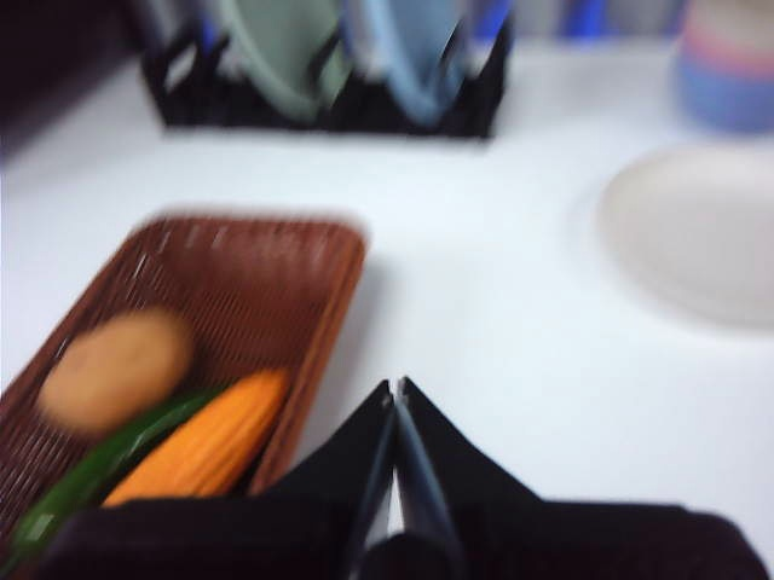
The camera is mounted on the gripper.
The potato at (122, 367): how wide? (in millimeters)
about 60 millimetres
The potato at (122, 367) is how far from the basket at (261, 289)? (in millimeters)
about 139 millimetres
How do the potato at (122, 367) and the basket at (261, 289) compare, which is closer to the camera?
the potato
